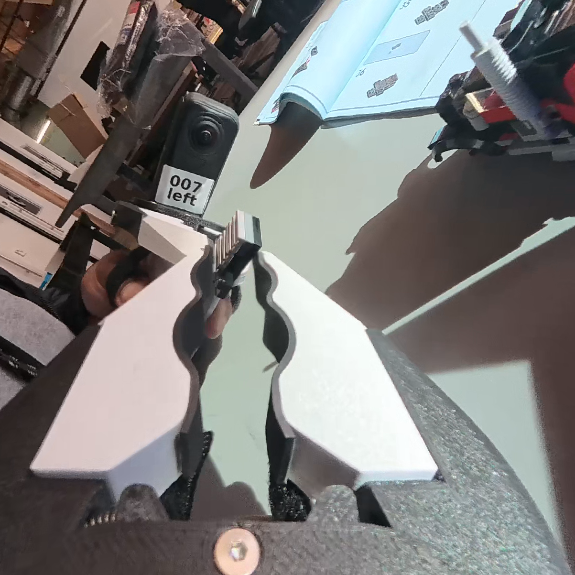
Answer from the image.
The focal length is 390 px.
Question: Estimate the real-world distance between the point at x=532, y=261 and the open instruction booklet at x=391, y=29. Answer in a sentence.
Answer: The segment joining the point at x=532, y=261 and the open instruction booklet at x=391, y=29 has a length of 25 cm.

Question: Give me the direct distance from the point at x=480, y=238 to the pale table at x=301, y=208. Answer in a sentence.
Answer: The actual distance between the point at x=480, y=238 and the pale table at x=301, y=208 is close to 14 cm.

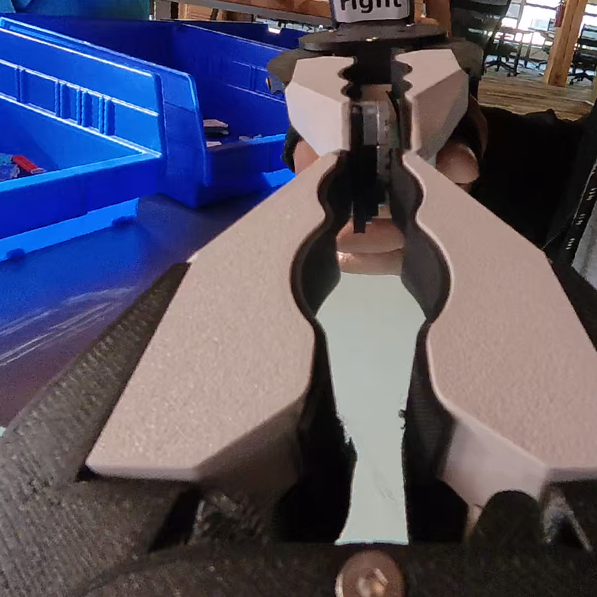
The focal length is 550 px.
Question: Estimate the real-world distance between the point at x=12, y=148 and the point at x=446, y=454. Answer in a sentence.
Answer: The segment joining the point at x=12, y=148 and the point at x=446, y=454 has a length of 48 cm.

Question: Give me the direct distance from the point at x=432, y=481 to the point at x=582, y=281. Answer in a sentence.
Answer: The actual distance between the point at x=432, y=481 and the point at x=582, y=281 is close to 15 cm.

